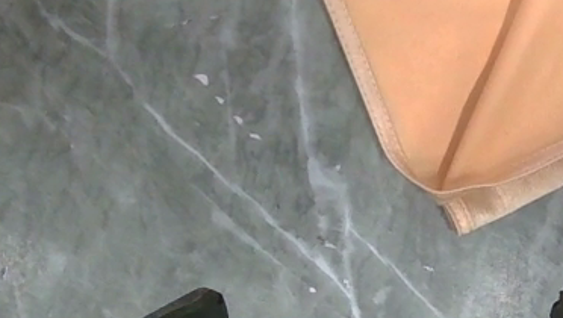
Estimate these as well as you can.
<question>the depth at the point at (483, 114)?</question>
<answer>Roughly 26.7 cm from the viewpoint.</answer>
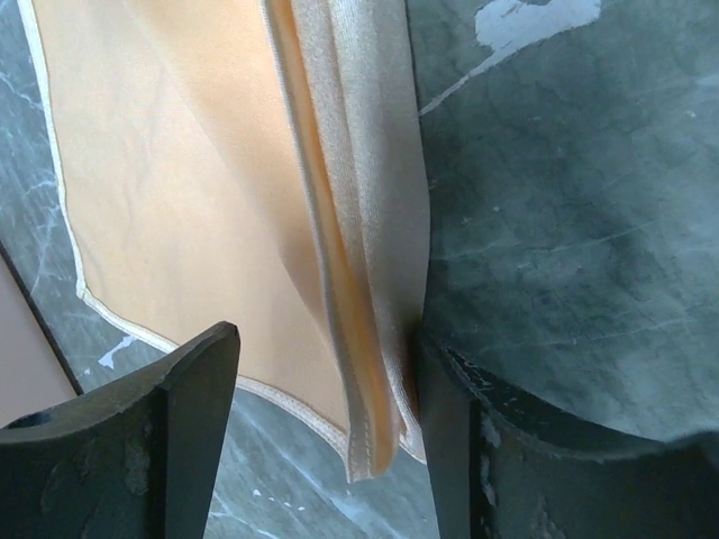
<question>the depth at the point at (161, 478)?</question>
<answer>Roughly 8.6 cm from the viewpoint.</answer>
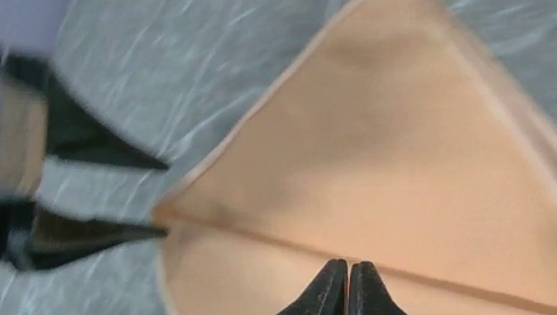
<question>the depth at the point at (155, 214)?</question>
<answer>Roughly 41.2 cm from the viewpoint.</answer>
